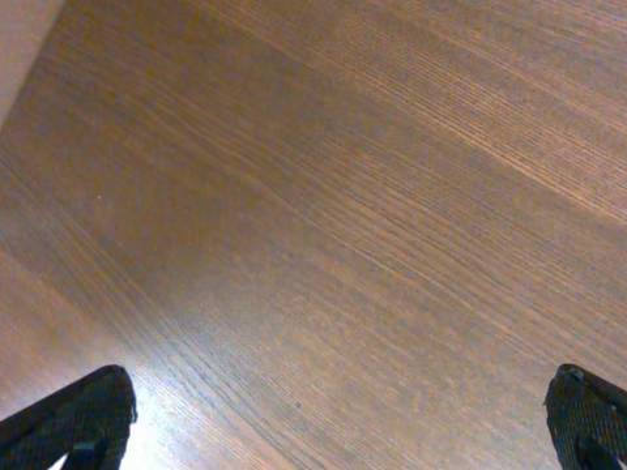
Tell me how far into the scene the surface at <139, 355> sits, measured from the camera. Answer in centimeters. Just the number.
36.6

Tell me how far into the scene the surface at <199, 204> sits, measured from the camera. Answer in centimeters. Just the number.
35.7

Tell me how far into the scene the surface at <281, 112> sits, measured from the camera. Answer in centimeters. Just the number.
34.0

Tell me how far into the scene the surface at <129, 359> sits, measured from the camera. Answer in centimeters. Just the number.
36.8

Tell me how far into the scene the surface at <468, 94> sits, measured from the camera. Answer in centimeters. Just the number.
29.8

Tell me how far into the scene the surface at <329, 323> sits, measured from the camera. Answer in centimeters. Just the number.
31.8

